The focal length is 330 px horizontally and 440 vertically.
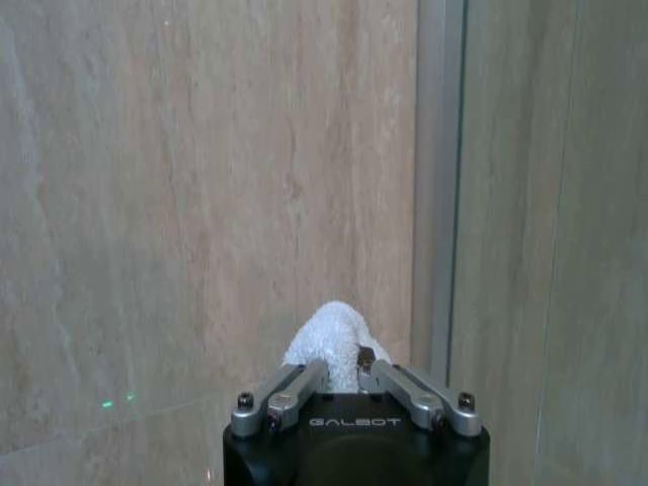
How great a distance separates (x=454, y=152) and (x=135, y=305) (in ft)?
1.126

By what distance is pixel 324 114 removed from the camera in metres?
0.340

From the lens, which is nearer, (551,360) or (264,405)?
(264,405)

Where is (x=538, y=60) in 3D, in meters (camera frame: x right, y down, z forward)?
(0.267, -0.179, 0.413)

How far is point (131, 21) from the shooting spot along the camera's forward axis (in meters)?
0.271

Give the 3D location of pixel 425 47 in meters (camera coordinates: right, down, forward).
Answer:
(0.106, -0.163, 0.352)

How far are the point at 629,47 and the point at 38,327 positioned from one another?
73.3 centimetres

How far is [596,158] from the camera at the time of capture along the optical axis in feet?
1.539

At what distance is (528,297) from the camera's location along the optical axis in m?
0.481

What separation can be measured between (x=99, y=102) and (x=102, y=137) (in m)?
0.021

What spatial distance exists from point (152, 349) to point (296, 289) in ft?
0.490

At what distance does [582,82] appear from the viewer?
0.439 meters

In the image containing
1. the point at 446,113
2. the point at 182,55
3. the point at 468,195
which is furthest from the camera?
the point at 468,195

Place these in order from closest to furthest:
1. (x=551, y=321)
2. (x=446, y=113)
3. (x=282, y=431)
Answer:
(x=282, y=431) < (x=446, y=113) < (x=551, y=321)

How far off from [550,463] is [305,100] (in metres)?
0.607

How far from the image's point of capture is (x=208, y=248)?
32.3cm

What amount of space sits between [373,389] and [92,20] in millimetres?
302

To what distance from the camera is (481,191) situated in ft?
1.389

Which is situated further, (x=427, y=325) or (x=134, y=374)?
(x=427, y=325)

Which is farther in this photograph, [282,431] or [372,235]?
[372,235]

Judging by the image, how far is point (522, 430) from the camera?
0.527 meters

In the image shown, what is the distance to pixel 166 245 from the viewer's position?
31.0 cm

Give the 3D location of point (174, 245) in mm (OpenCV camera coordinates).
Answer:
(-146, -2, 312)
